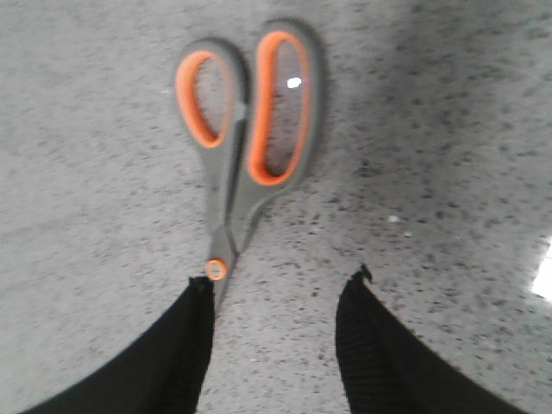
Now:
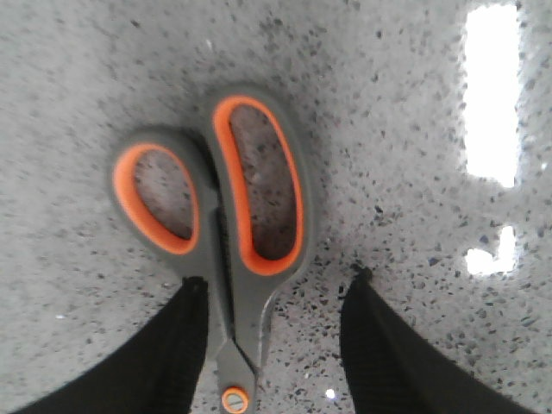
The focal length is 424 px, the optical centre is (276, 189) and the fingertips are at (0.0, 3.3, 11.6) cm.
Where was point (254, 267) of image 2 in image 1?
[255, 175]
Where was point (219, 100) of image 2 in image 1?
[269, 30]
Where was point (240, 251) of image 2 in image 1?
[249, 159]
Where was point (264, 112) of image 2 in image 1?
[300, 51]
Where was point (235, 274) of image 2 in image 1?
[242, 176]
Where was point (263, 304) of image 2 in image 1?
[253, 205]
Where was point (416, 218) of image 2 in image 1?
[391, 179]
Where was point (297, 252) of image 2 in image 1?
[288, 174]
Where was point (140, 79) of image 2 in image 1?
out of view
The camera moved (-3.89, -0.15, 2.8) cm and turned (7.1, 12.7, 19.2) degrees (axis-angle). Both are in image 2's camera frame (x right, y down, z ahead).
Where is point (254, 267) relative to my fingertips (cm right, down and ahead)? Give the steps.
In image 1: (255, 175)
Lens distortion: small
With the camera's turn undone = (255, 175) rotated by (-7.1, -12.7, -19.2) degrees = (165, 251)
Shift in x = 165 - 254 = -89 px
Pixels from centre = 165 - 276 = -111 px
Depth = (focal length * move right - pixels from centre * move ahead) / shift = (424 * (-3.89) - (-111) * 2.8) / (-89) = (-1649.36 - (-310.8)) / (-89) = -1338.56 / (-89) = 15.0 cm
Right of the camera = (x - centre x) * depth / focal length = (254 - 276) * 15.0 / 424 = -0.8 cm
Down from the camera = (y - centre y) * depth / focal length = (267 - 189) * 15.0 / 424 = 2.8 cm
From the fingertips = (right, down, depth) - fingertips = (-0.8, 2.8, 15.0) - (0.0, 3.3, 11.6) = (-0.8, -0.5, 3.4) cm
Is that point where the fingertips would close? no
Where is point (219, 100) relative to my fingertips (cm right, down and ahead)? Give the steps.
In image 1: (269, 30)
Lens distortion: small
With the camera's turn undone = (269, 30) rotated by (-7.1, -12.7, -19.2) degrees = (133, 108)
Shift in x = 133 - 219 = -86 px
Pixels from centre = 133 - 276 = -143 px
Depth = (focal length * move right - pixels from centre * move ahead) / shift = (424 * (-3.89) - (-143) * 2.8) / (-86) = (-1649.36 - (-400.4)) / (-86) = -1248.96 / (-86) = 14.5 cm
Right of the camera = (x - centre x) * depth / focal length = (219 - 276) * 14.5 / 424 = -1.9 cm
Down from the camera = (y - centre y) * depth / focal length = (100 - 189) * 14.5 / 424 = -3.0 cm
From the fingertips = (right, down, depth) - fingertips = (-1.9, -3.0, 14.5) - (0.0, 3.3, 11.6) = (-1.9, -6.3, 2.9) cm
Is that point where the fingertips would close? no
